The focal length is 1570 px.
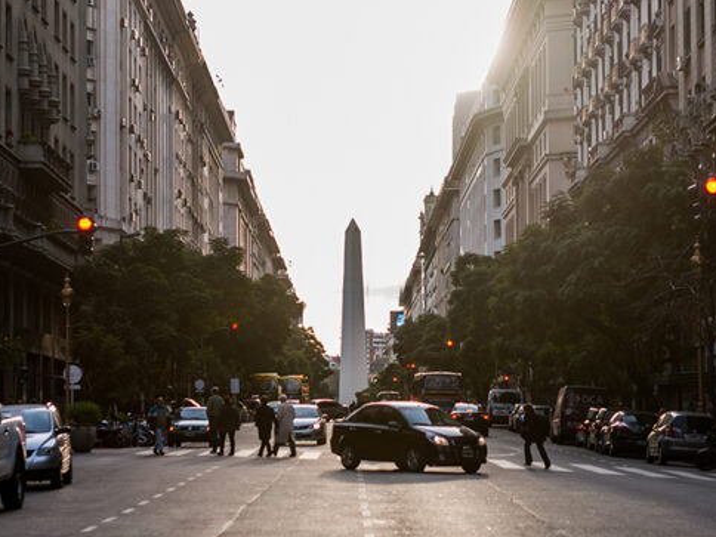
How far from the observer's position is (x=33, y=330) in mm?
61889

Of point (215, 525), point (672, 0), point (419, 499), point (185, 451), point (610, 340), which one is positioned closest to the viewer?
point (215, 525)

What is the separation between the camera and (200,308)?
7003 cm

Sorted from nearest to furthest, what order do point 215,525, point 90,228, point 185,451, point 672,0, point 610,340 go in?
point 215,525
point 90,228
point 185,451
point 610,340
point 672,0

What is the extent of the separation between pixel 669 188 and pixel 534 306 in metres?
8.87

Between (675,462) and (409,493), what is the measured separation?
21.3 metres

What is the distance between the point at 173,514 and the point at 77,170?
5384cm

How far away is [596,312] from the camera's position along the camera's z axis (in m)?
56.7

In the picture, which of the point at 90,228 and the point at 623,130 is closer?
the point at 90,228

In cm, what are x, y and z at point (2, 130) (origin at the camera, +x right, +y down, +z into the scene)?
(-1291, -499, 5697)

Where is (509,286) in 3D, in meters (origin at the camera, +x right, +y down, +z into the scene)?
(6.49, 0.76, 67.44)

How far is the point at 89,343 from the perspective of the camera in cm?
6251

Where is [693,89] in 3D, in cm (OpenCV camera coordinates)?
(1379, -737, 6487)

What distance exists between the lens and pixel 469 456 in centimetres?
3412

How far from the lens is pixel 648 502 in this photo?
82.0 feet

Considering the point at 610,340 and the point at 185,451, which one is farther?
the point at 610,340

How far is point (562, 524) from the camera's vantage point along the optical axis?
20399 mm

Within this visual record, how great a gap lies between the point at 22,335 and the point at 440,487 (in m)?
33.6

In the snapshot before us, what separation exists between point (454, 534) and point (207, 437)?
3616 centimetres

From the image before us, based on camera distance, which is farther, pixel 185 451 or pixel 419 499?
pixel 185 451

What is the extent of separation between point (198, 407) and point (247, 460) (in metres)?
15.0

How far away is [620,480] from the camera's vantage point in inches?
1273

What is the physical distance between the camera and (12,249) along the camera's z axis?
54.1 meters
